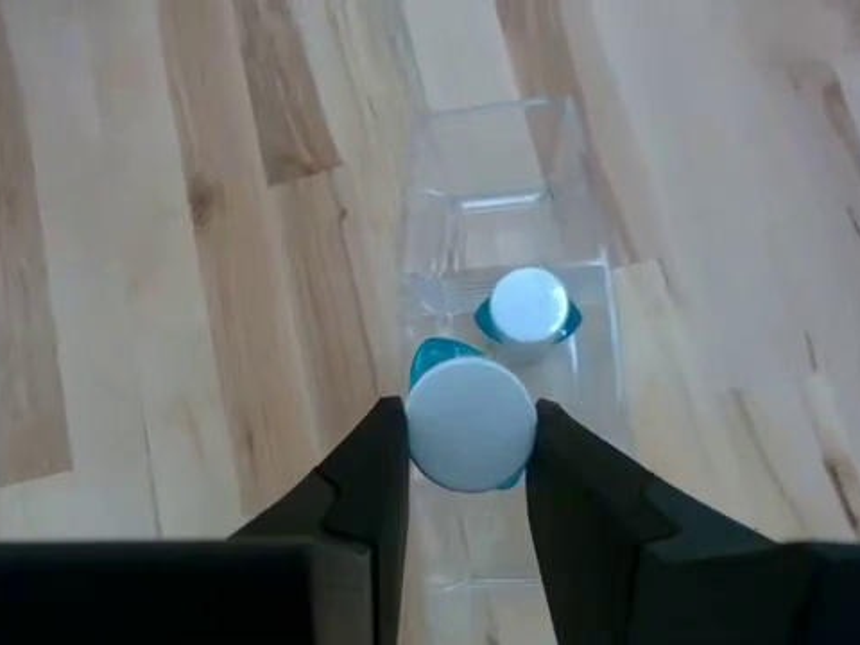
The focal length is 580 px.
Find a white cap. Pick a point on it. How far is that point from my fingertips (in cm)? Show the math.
Where the fingertips would meet: at (467, 424), depth ≈ 10.9 cm
White cap: at (472, 414), depth ≈ 9.5 cm
Forward = object depth - fingertip depth = 9.5 - 10.9 = -1.4 cm
Right of the fingertips ≈ -0.1 cm
Down from the fingertips ≈ -0.4 cm
Straight-line distance = √(forward² + right² + down²) = √((-1.4)² + (-0.1)² + (-0.4)²) = 1.5 cm
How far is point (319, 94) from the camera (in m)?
0.30
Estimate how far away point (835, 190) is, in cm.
24.7
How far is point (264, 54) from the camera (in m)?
0.30
